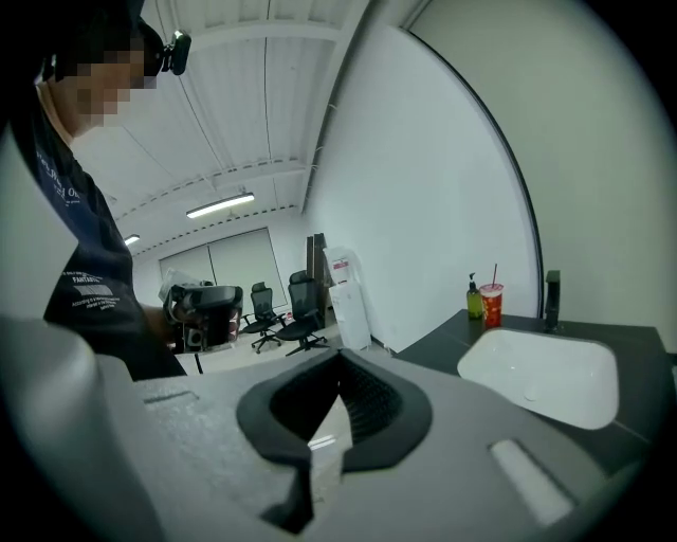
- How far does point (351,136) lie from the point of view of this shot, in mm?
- 1115 mm
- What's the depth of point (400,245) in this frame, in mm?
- 1014 mm
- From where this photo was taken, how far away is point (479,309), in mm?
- 476 mm
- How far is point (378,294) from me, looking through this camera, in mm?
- 1449 mm
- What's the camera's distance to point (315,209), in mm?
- 2644 mm
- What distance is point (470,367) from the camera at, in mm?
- 297 mm
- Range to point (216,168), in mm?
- 1553 mm
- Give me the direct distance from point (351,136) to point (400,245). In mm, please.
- 1017 mm
